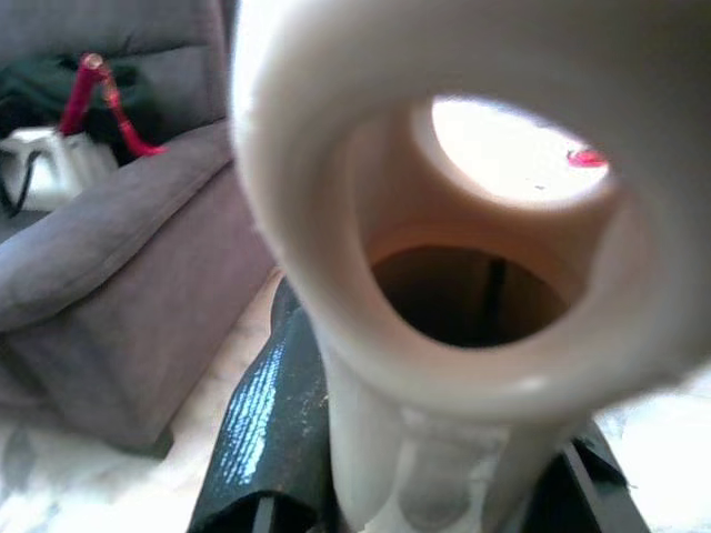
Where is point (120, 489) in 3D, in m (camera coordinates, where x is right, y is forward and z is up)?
(-0.467, 0.885, -0.441)

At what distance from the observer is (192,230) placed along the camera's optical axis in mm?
903

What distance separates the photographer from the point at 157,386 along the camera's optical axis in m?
0.844

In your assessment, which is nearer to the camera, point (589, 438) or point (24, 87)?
point (589, 438)

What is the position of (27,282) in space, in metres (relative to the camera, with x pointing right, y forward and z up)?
(-0.462, 0.628, -0.023)

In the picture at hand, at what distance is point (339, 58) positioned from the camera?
47mm

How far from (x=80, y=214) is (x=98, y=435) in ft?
1.438

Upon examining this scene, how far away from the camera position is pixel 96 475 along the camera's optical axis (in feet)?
2.994

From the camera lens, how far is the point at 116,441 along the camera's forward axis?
0.867 metres

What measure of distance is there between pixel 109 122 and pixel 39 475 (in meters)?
0.737

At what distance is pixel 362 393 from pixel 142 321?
2.738ft

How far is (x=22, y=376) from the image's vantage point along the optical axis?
79.3cm

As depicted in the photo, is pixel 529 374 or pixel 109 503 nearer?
pixel 529 374

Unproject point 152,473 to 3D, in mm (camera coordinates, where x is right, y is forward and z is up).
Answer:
(-413, 907, -421)

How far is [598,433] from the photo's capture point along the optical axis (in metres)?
0.069

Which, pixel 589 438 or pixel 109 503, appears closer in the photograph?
pixel 589 438

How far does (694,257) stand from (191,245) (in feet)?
3.047

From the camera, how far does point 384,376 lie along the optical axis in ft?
0.152

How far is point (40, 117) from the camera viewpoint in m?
0.892

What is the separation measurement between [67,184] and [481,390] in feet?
3.547

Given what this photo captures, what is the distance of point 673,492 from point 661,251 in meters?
0.936
